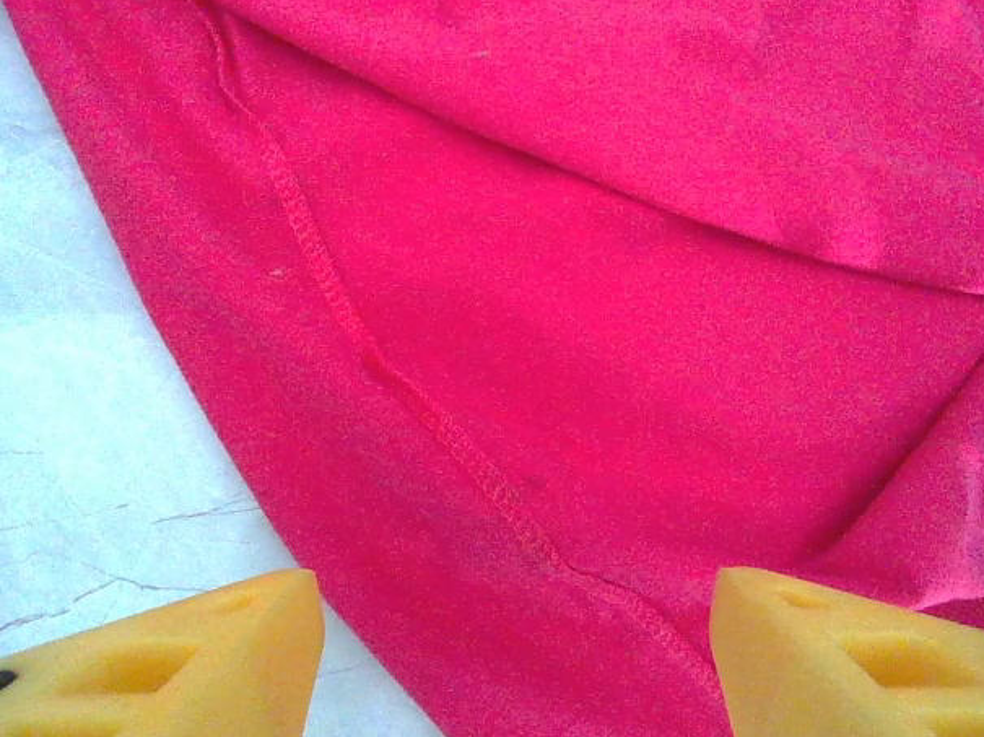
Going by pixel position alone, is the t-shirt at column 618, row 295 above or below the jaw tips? above
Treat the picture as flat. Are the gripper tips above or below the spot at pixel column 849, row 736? above
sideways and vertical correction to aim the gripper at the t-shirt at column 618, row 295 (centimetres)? right: 3.2, up: 0.5
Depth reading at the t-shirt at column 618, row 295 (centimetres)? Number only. 19.6
